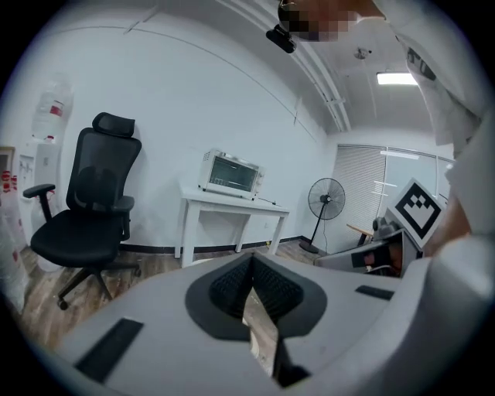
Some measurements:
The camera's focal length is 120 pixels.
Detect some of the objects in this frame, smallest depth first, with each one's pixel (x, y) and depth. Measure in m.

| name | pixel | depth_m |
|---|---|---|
| white toaster oven | [220, 172] | 0.690 |
| black standing fan | [326, 197] | 1.927 |

